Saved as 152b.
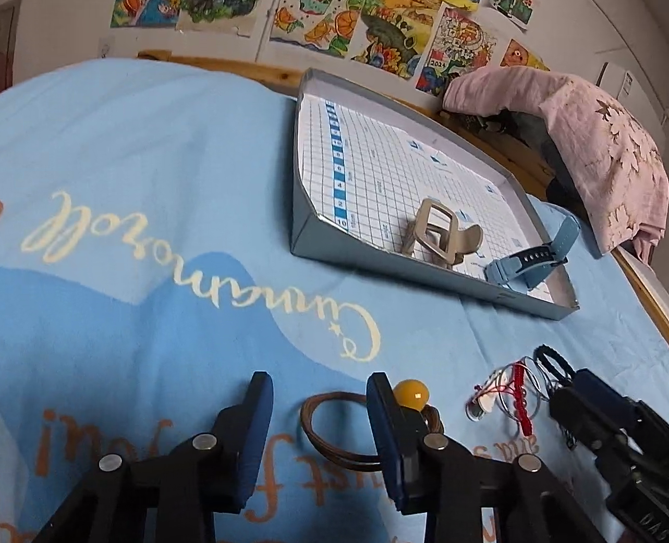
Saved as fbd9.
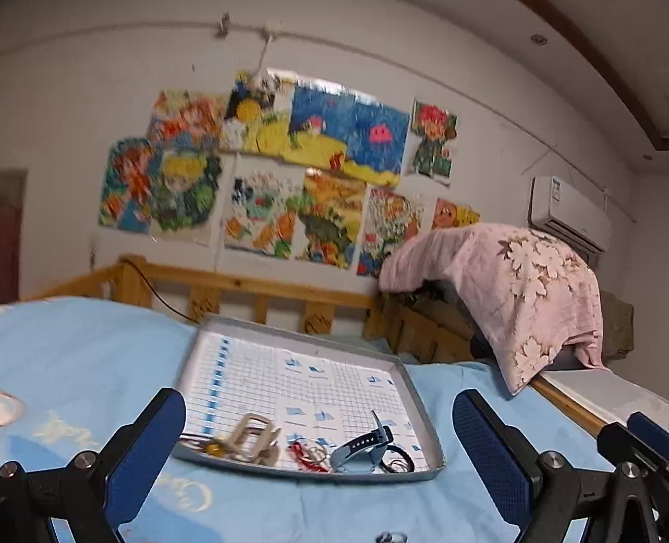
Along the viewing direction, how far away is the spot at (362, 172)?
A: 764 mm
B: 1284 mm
B
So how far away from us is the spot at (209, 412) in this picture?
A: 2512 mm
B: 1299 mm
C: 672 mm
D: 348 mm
D
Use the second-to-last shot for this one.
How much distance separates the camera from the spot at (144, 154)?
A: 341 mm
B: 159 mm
B
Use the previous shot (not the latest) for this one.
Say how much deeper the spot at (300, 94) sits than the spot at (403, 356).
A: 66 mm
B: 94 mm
B
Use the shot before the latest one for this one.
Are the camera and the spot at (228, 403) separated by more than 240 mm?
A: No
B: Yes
A
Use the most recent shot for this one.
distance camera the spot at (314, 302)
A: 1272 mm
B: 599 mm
A
